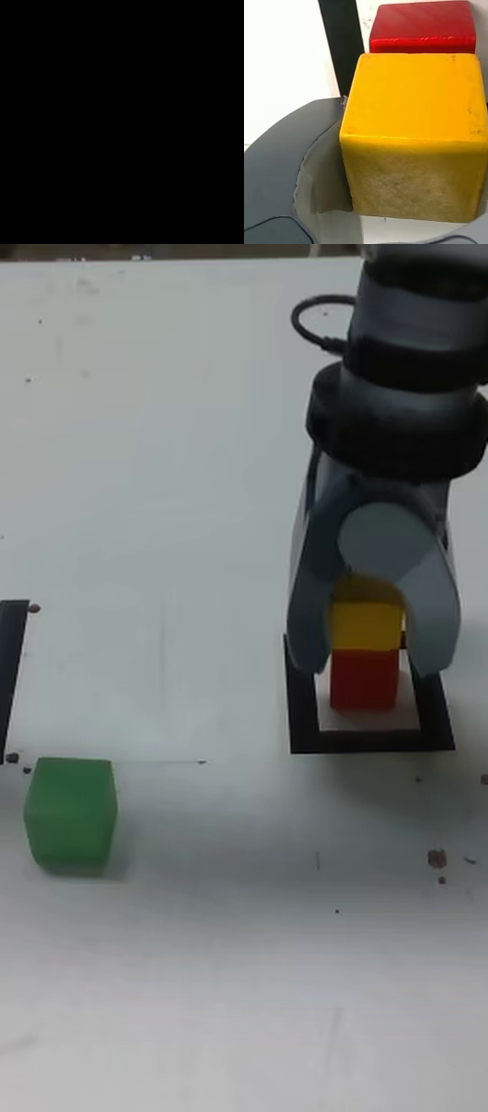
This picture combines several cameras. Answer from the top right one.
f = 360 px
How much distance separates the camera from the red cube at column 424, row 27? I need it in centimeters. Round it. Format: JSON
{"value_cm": 15}
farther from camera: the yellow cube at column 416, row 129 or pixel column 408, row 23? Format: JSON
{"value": "pixel column 408, row 23"}
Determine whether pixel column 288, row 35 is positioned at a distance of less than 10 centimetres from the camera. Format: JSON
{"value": false}
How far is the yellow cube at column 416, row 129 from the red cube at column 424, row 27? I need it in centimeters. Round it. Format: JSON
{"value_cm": 7}
